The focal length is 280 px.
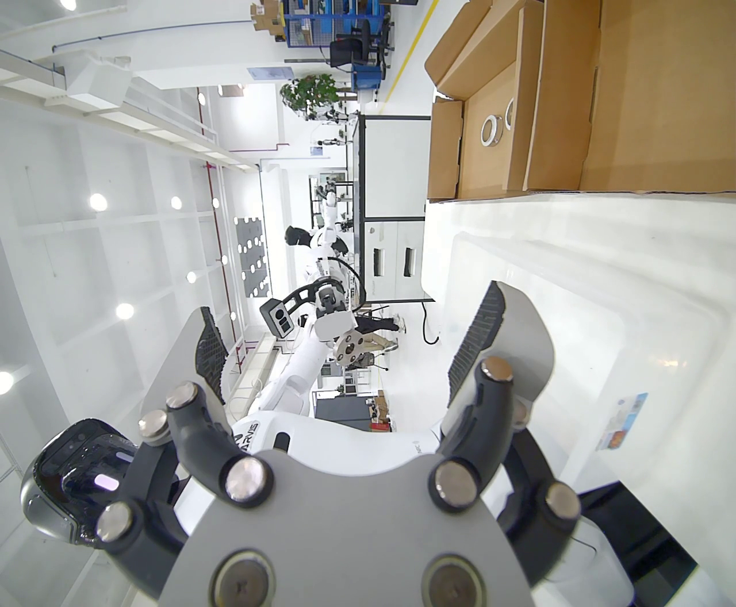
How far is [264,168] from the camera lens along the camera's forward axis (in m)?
6.046

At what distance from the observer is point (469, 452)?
61 mm

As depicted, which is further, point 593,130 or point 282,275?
point 282,275

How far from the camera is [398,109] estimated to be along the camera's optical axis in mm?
3290

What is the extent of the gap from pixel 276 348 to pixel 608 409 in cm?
746.8

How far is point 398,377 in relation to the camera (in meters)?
4.101

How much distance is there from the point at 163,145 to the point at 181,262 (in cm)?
205.7

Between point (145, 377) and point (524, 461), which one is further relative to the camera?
point (145, 377)

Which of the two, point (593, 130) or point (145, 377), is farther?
point (145, 377)

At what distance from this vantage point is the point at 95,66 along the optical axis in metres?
2.747

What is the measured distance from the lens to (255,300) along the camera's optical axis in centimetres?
703.4

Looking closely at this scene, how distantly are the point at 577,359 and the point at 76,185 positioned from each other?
5.041m

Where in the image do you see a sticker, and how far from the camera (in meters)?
(623, 421), 0.194 meters

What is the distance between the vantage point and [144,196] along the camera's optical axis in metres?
4.389

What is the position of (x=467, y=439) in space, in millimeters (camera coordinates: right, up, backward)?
(27, -33, -63)

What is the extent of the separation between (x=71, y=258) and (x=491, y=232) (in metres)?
4.684

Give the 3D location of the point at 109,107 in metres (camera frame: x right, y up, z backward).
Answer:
(-2.873, 2.262, -3.098)

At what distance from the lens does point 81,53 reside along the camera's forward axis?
2.702 metres
